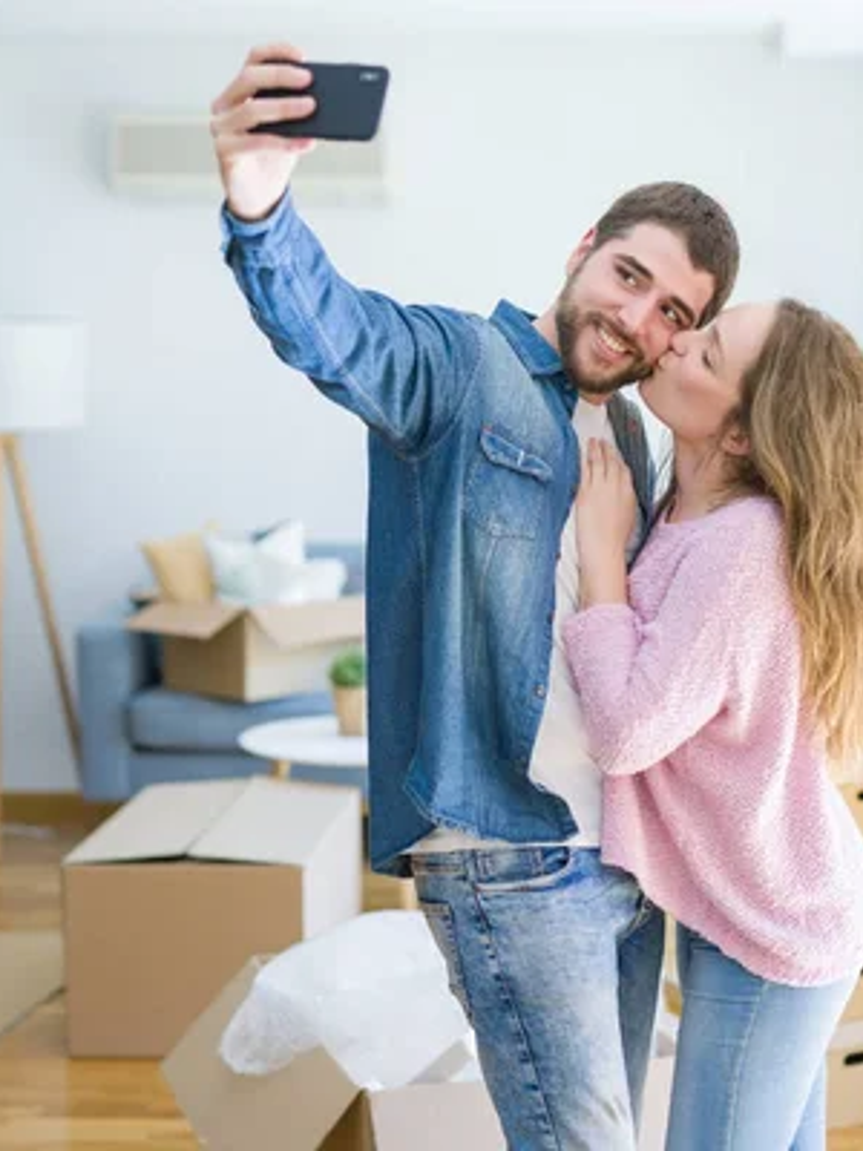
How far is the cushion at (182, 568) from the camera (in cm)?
637.9
